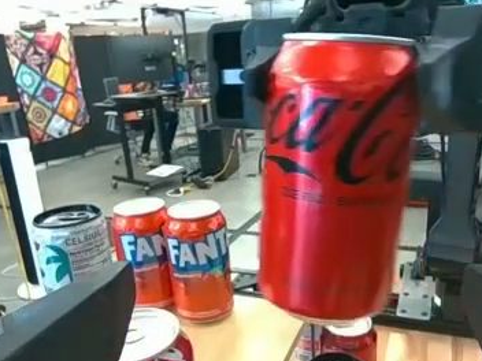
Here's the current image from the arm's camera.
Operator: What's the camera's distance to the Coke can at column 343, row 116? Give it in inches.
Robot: That's 6.5 in.
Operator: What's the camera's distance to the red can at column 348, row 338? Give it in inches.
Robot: That's 18.8 in.
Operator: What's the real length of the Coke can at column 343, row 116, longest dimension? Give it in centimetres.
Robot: I make the Coke can at column 343, row 116 about 11.6 cm.
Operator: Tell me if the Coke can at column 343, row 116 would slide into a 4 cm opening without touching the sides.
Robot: No.
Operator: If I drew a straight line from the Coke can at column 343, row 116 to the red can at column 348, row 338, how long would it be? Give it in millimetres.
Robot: It comes to 365 mm.
